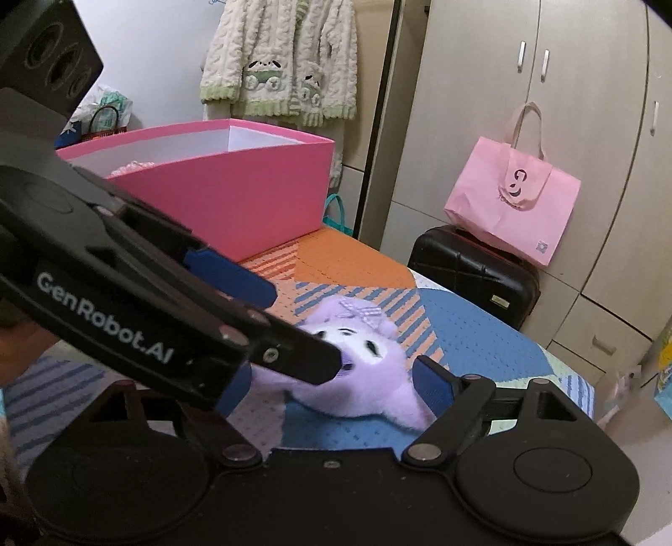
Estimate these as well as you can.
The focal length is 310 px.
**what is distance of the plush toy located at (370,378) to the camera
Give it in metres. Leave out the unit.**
0.159

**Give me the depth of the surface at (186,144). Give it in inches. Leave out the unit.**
14.3

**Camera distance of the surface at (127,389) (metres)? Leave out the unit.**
0.076

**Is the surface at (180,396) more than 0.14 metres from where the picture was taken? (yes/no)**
No.

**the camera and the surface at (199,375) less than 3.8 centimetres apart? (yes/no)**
No.

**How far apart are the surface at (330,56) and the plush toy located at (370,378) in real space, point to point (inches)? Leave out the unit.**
44.6

